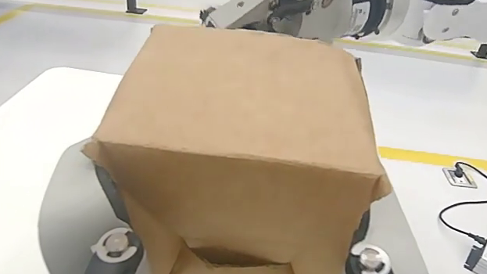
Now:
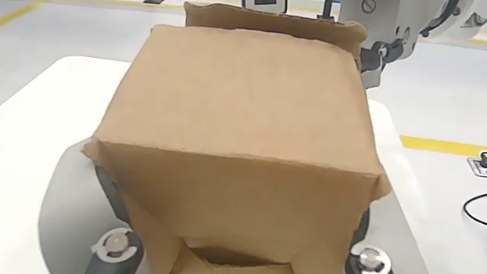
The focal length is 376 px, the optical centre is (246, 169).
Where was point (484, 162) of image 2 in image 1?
[458, 172]
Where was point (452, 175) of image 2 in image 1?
[428, 185]
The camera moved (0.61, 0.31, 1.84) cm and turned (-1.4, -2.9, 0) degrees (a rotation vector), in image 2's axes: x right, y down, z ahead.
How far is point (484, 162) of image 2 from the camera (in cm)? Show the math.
In image 1: (458, 172)
Lens distortion: too large to triangulate
Estimated depth ≈ 161.0 cm
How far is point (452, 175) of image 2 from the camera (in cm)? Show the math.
In image 1: (428, 185)
Lens distortion: small
Corrected for the turn = (428, 185) rotated by (1.4, 2.9, 0) degrees = (452, 176)
Shift in y = 176 - 175 = 1 px, too small to triangulate
Estimated depth ≈ 153.6 cm
